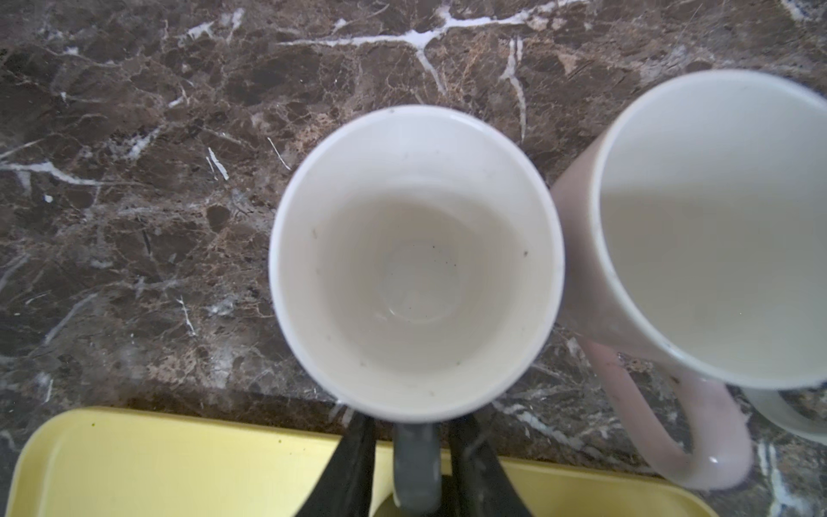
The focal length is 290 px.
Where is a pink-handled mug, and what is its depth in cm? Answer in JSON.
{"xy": [725, 198], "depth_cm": 10.5}
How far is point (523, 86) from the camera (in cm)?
19.6
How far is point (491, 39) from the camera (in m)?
0.202
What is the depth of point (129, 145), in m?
0.201
